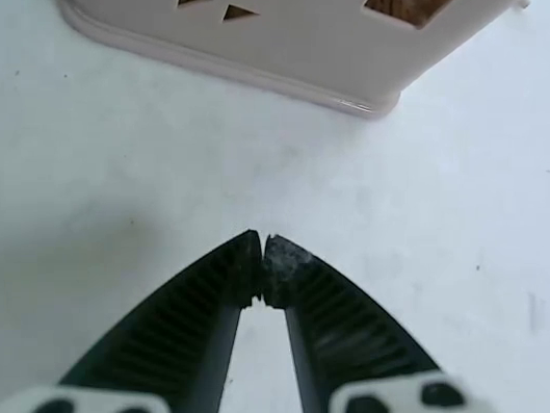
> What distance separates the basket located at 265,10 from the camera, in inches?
6.3 inches
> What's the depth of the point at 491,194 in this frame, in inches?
9.0 inches
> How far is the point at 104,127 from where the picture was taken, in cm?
17.9 centimetres
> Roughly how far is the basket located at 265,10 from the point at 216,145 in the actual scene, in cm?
5.6 centimetres
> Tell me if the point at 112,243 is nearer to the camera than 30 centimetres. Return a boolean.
True
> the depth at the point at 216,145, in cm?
19.0 centimetres
